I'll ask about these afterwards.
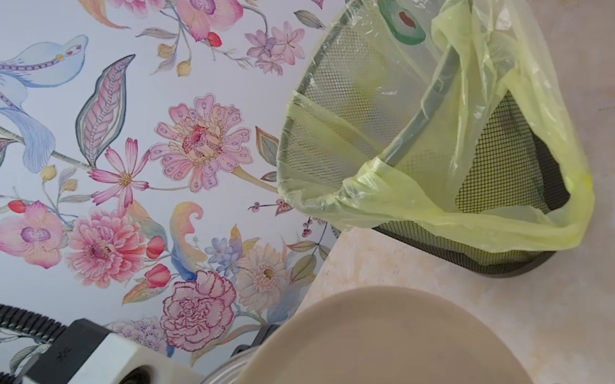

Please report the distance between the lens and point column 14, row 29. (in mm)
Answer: 558 mm
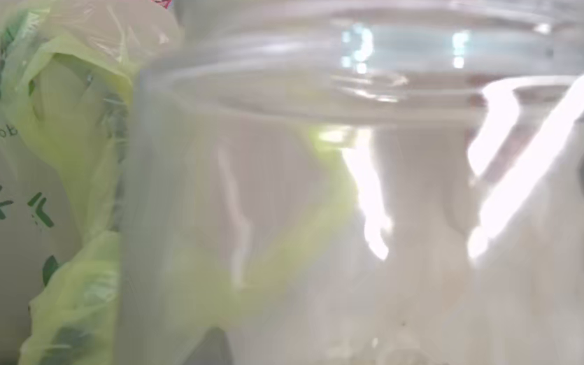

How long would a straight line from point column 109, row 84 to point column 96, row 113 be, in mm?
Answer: 14 mm
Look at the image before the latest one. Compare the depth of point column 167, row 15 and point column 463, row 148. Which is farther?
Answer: point column 167, row 15
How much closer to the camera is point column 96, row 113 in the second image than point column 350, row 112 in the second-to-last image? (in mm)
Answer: 188 mm
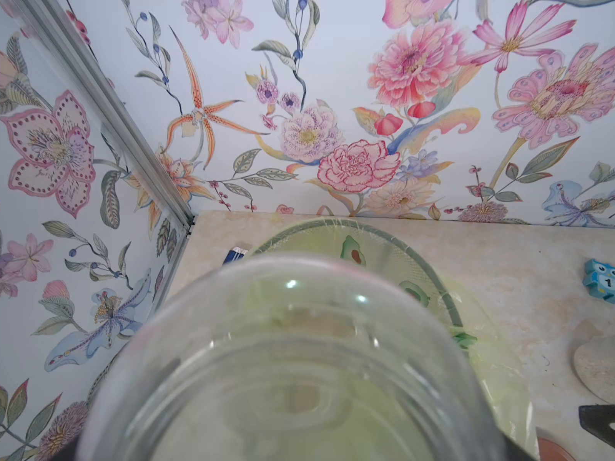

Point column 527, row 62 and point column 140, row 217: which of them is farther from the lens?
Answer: point column 140, row 217
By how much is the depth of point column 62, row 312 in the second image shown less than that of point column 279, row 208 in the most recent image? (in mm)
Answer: 479 mm
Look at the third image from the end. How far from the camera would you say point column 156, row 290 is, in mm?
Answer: 715 mm
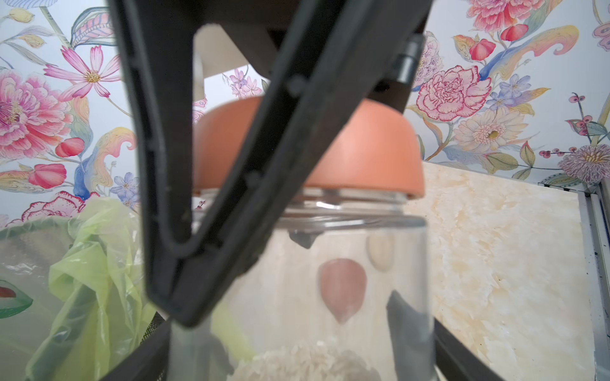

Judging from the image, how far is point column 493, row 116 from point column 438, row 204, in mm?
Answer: 261 mm
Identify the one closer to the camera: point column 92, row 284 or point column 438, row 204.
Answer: point column 92, row 284
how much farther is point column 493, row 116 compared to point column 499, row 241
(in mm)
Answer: 134 mm
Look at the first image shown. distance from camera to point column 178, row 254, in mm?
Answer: 709 mm
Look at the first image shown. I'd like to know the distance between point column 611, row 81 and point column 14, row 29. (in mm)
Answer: 745 mm
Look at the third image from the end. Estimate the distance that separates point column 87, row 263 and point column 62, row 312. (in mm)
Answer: 15 mm
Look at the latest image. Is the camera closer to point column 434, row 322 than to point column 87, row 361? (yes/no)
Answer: yes
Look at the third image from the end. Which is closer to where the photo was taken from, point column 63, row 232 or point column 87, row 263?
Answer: point column 87, row 263
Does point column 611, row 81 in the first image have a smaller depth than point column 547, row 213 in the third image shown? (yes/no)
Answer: yes
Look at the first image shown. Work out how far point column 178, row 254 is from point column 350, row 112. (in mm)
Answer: 438 mm
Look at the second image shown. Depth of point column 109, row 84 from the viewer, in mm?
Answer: 229 mm
